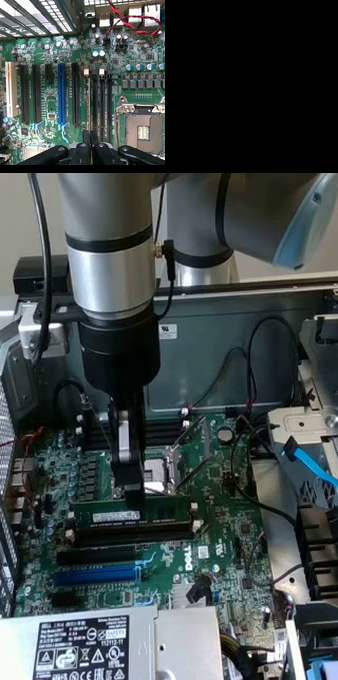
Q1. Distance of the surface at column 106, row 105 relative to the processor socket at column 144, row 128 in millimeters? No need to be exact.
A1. 61mm

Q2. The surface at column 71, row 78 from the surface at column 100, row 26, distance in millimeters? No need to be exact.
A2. 82mm

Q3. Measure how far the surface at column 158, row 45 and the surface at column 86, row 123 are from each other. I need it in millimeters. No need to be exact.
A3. 151mm

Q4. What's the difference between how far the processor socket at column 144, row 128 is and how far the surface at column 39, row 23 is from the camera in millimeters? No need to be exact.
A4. 28mm

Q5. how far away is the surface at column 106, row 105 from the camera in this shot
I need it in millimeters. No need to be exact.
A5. 198mm

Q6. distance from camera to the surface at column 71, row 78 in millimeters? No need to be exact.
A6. 202mm

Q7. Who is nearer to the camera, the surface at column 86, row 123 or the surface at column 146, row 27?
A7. the surface at column 146, row 27

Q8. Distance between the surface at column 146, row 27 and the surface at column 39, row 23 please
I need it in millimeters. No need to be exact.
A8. 129mm

